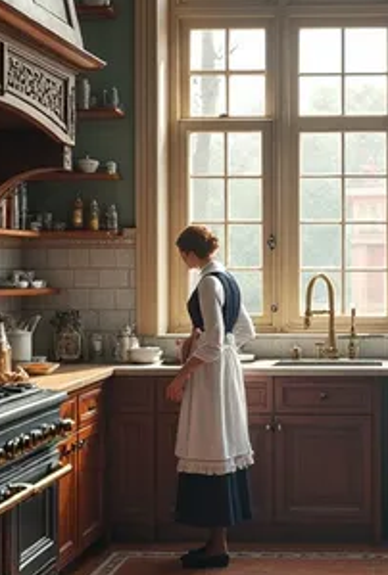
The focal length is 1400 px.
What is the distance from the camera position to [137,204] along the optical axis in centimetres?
822

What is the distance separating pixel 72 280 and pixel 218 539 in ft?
6.23

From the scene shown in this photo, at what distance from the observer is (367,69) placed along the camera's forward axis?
27.5 feet

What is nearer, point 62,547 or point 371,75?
point 62,547

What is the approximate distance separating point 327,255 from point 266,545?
1779 mm

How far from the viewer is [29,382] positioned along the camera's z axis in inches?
254

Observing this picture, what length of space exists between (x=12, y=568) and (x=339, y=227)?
3.58 metres

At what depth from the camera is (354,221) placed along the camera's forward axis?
838 cm

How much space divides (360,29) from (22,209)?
7.65ft

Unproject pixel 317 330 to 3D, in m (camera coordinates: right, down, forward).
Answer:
(0.74, 0.26, 8.31)

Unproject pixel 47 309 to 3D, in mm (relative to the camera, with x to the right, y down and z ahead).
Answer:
(-869, 129, 8318)

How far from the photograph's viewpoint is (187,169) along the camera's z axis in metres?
8.51

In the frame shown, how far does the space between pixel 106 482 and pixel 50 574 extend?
5.46 feet

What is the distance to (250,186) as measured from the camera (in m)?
8.48

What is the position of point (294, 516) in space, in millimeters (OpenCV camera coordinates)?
(552, 1251, 7696)

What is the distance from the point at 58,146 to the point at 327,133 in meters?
2.46

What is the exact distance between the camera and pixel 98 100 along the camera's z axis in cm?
817

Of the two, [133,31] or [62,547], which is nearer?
[62,547]

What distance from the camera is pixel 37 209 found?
27.1ft

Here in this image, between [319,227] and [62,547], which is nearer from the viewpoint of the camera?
[62,547]

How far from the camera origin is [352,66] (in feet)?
27.6
